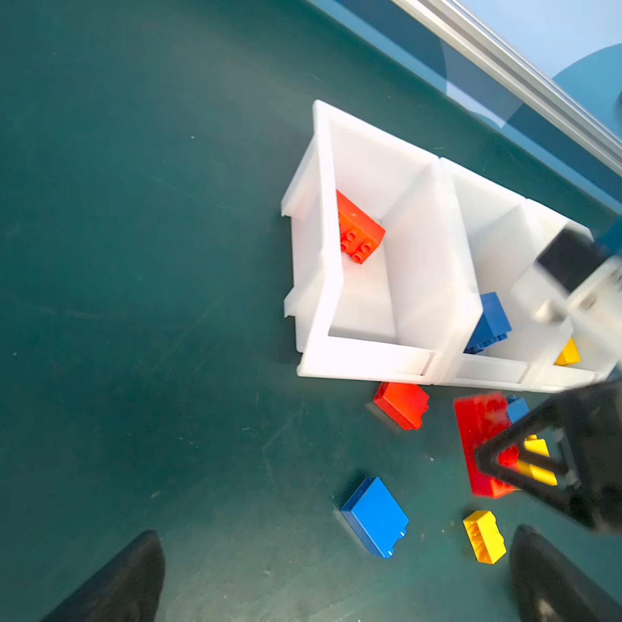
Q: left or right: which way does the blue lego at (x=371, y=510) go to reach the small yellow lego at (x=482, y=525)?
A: Right.
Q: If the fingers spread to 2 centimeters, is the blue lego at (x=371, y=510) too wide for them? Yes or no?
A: Yes.
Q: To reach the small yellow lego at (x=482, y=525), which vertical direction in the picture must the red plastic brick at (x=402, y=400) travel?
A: Down.
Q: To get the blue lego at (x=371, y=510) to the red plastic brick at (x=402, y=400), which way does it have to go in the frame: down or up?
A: Up.
